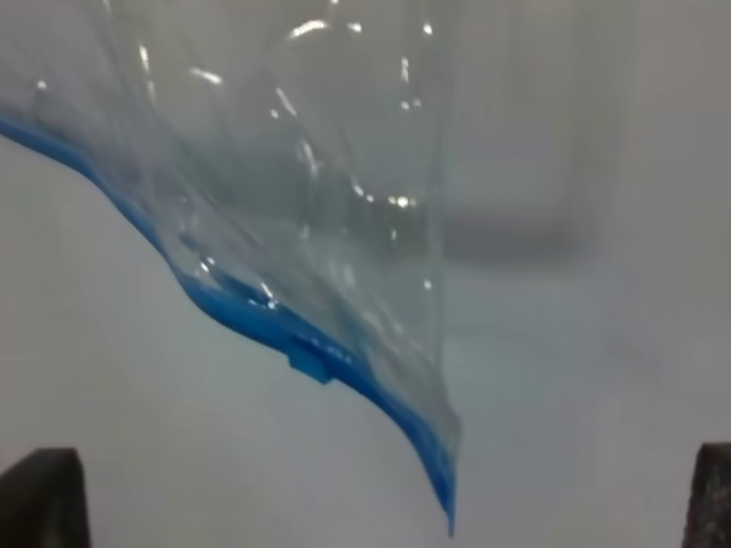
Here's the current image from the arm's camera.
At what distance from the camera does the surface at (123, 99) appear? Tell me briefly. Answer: About 236 millimetres.
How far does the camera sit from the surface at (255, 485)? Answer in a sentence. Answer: I'd say 246 millimetres.
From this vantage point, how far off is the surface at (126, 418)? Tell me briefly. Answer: 288 millimetres, roughly.
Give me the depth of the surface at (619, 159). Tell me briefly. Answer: Somewhere near 144 millimetres.
